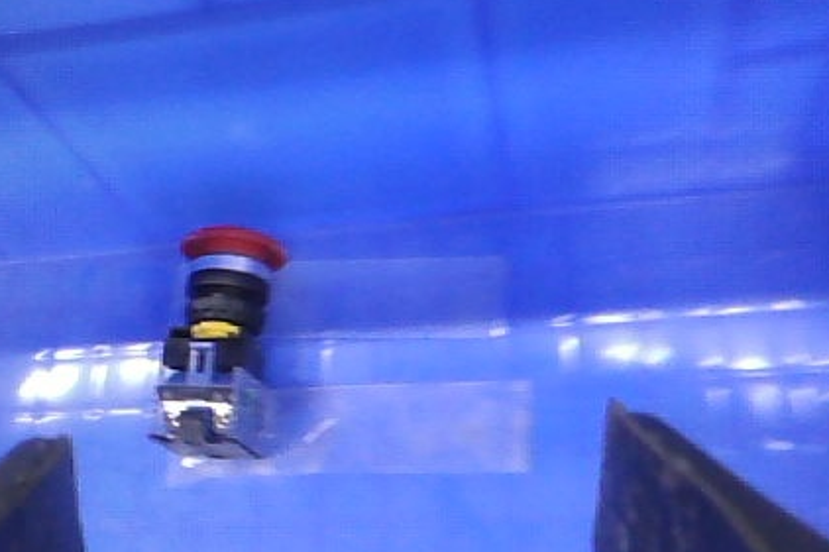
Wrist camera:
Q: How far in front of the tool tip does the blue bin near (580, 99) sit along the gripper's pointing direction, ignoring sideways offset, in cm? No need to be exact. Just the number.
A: 19
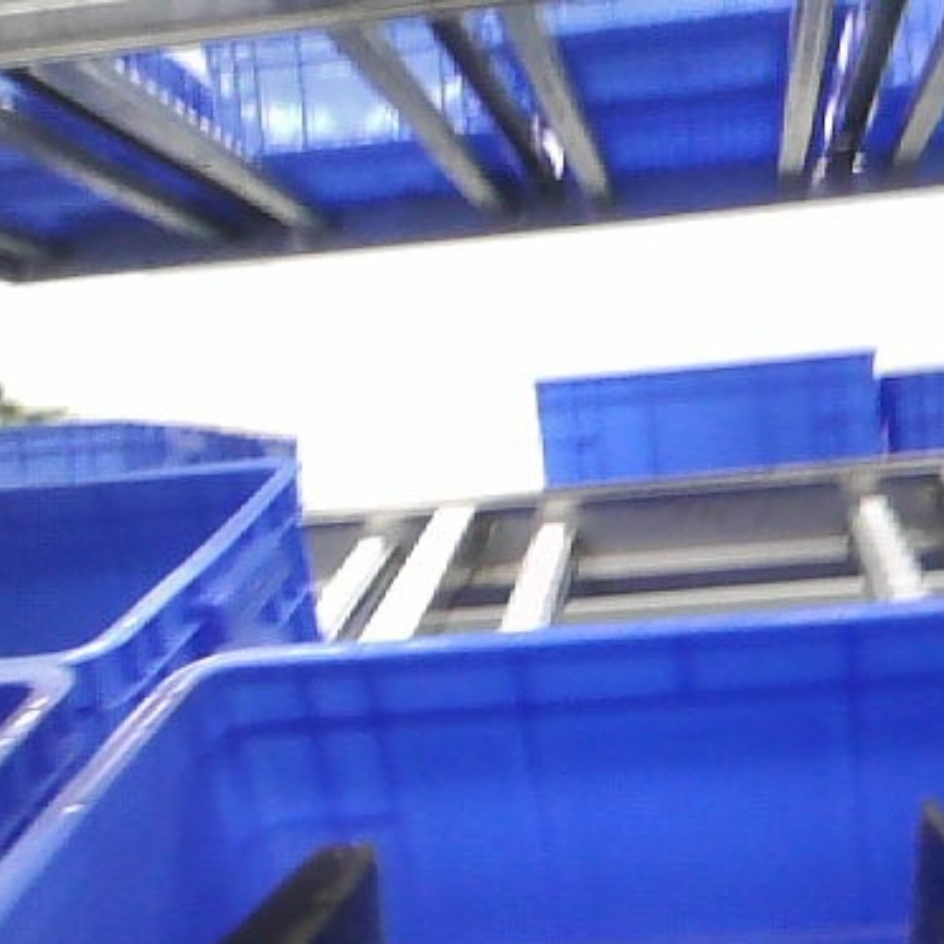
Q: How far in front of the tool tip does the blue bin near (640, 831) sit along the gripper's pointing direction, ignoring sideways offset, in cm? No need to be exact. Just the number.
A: 38
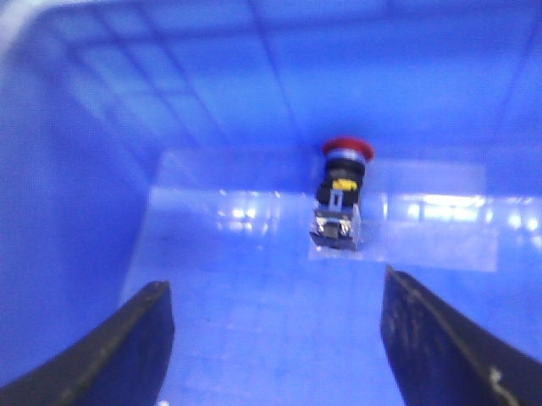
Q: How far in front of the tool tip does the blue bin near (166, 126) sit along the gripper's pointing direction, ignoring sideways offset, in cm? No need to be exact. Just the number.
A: 24
